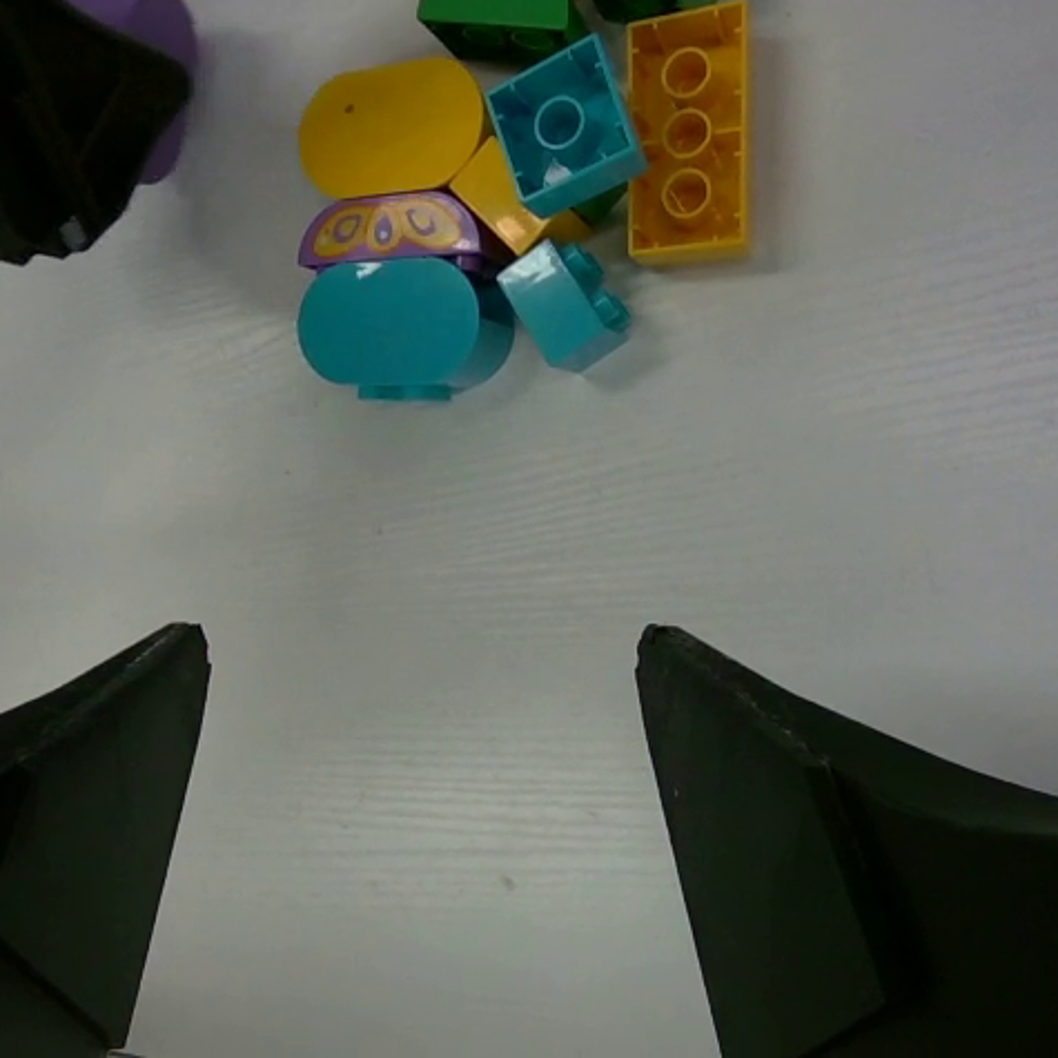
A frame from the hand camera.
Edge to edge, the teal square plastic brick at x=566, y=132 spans 3.1 cm.
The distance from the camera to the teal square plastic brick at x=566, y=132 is 22.5 cm.
